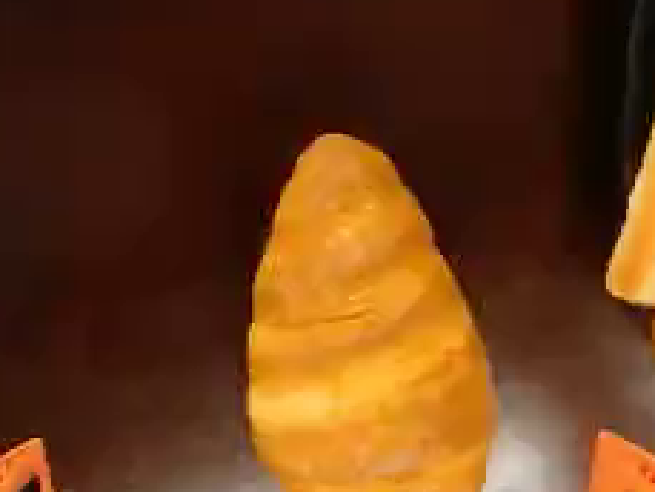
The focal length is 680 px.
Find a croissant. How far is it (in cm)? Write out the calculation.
Position in the image: (370, 399)
Edge pixels: (249, 356), (489, 366)
Span in the image = √((489 - 249)² + (366 - 356)²) = 240 px
Real span ≈ 6.3 cm
Depth = focal length × real span / span in the image = 680 × 6.3 / 240 = 17.9 cm
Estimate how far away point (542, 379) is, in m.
0.221
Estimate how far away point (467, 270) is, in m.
0.205
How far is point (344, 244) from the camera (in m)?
0.164
